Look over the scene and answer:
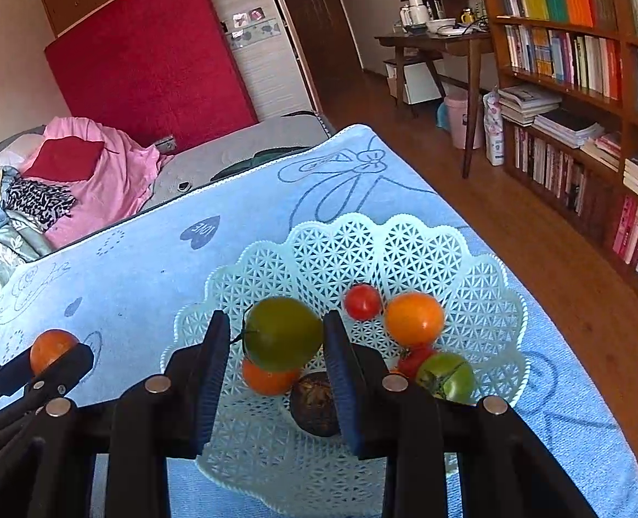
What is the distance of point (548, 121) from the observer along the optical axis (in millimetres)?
1153

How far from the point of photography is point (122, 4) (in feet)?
6.738

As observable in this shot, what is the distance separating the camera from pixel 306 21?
14.270 feet

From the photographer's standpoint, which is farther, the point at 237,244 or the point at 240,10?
the point at 240,10

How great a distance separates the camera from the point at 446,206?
341 millimetres

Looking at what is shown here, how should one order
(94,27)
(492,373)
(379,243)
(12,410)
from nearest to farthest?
(12,410) → (492,373) → (379,243) → (94,27)

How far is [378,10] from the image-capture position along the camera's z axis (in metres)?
3.093

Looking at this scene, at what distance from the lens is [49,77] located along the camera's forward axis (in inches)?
86.36

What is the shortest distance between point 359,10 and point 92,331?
4.936 metres

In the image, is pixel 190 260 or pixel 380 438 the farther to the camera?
pixel 190 260

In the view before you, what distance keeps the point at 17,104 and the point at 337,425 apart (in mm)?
3285

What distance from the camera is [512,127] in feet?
4.802

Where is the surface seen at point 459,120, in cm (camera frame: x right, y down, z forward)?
(92.4, -85.0, 189.0)

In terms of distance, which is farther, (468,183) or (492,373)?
(468,183)

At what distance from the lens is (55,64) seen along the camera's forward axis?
221.4cm

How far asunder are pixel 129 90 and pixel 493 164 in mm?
3087

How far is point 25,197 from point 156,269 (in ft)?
4.241

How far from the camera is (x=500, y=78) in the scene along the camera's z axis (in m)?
1.333

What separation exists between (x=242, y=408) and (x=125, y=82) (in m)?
3.369

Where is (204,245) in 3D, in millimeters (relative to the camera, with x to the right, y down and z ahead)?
(-143, -17, 408)

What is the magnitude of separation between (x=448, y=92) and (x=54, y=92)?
3.712 metres

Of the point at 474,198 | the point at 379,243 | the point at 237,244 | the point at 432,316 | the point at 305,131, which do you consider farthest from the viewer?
the point at 305,131

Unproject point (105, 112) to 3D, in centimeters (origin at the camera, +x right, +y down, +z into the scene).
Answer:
(-207.4, -143.7, 260.0)
